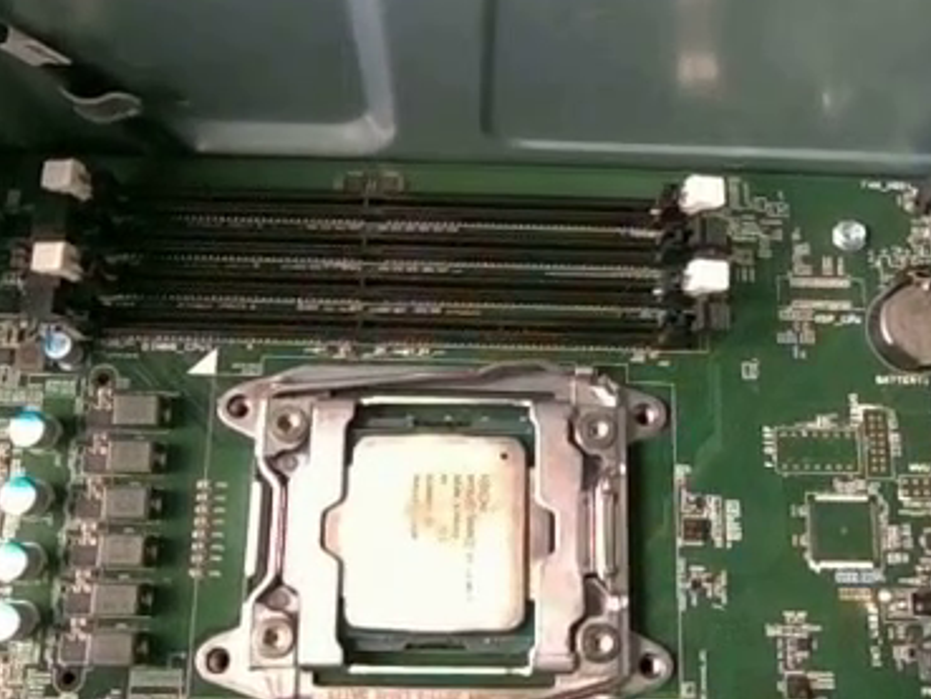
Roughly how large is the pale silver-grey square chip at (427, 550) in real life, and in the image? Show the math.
Real size ≈ 4.3 cm
Endpoints: (427, 432), (427, 634)
Size in the image = 634 - 432 = 202 px
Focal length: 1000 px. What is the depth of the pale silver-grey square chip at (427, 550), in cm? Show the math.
Depth = focal length * real size / size in the image = 1000 * 4.3 / 202 = 21.3 cm
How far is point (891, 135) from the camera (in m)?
0.236
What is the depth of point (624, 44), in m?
0.200
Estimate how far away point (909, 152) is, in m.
0.244
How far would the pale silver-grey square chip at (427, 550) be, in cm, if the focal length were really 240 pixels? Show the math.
Depth = focal length * real size / size in the image = 240 * 4.3 / 202 = 5.1 cm
